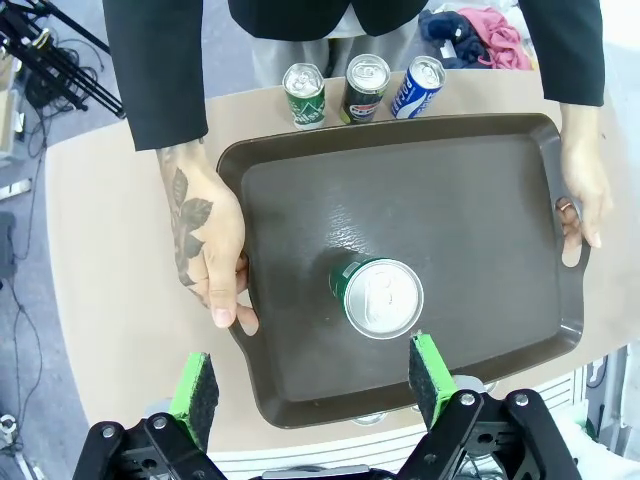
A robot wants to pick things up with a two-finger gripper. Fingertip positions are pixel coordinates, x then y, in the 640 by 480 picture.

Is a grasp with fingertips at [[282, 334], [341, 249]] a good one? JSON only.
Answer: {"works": false, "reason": "slips"}

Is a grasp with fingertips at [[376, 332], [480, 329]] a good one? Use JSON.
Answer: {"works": false, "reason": "finger_hits_object"}

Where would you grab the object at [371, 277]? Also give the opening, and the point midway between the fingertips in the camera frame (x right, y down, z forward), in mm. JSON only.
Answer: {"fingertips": [[343, 333], [407, 252]], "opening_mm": 73, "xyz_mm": [41, 35, 251]}

